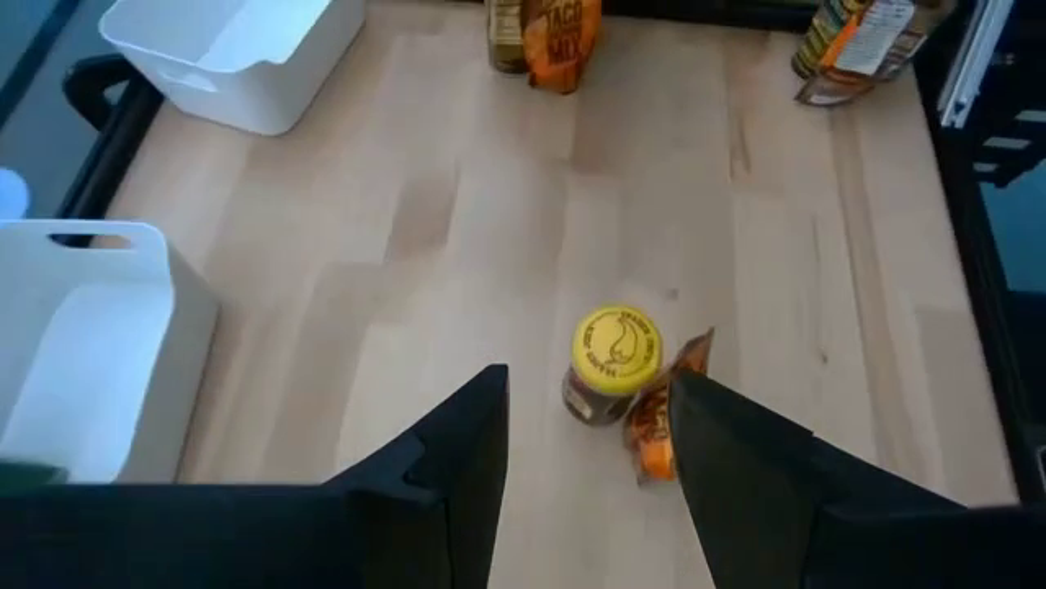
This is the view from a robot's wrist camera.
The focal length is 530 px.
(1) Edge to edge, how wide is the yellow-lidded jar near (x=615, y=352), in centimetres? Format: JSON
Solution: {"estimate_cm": 4.5}
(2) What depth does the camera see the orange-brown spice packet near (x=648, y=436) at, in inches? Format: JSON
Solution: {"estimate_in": 12.5}
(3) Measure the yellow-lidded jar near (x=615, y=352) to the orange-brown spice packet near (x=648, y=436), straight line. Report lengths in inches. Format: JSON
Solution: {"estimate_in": 2.7}
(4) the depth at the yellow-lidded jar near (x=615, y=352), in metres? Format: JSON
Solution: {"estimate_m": 0.281}
